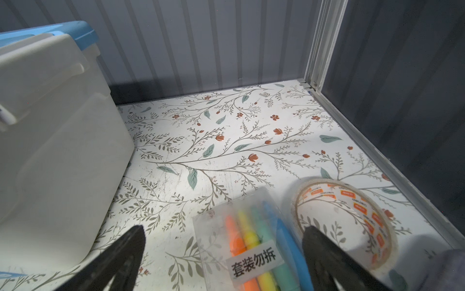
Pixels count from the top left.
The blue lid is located 24 cm from the end effector's fingertips.
